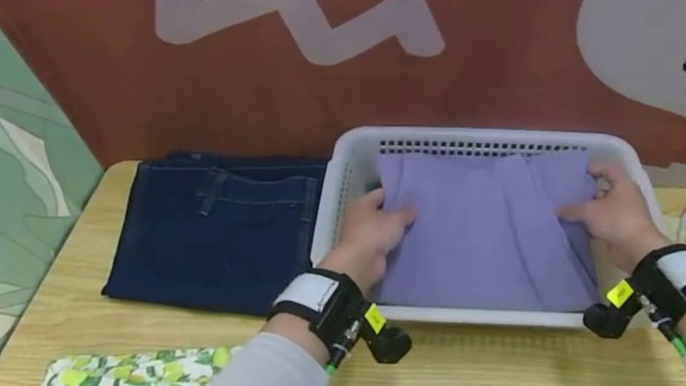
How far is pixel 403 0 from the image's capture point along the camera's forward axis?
0.511 meters

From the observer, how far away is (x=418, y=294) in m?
0.556

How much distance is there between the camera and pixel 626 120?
601 mm

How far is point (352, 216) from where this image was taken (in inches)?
21.06

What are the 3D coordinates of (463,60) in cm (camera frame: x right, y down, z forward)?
(12.3, -15.0, 56.4)

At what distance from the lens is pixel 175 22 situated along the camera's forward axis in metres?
0.589

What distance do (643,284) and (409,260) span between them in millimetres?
222

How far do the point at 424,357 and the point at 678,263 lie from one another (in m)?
0.277

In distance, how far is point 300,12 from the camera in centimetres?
54.7

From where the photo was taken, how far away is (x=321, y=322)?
433 mm

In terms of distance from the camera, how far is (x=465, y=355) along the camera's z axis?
1.932 ft

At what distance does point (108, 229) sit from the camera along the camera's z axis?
0.740m

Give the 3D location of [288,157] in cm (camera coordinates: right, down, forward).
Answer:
(-7.2, -5.4, 77.3)

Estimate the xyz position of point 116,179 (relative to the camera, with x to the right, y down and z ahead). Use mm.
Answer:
(-292, -21, 781)

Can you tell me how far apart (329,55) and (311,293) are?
0.280 meters

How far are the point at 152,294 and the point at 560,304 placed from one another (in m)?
0.433

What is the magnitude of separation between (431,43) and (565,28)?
0.129 meters

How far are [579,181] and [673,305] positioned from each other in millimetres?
225

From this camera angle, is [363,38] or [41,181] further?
[41,181]
